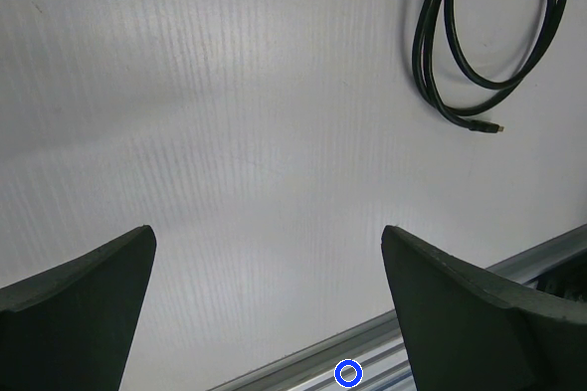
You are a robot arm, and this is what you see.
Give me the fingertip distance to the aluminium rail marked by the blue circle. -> 0.272 m
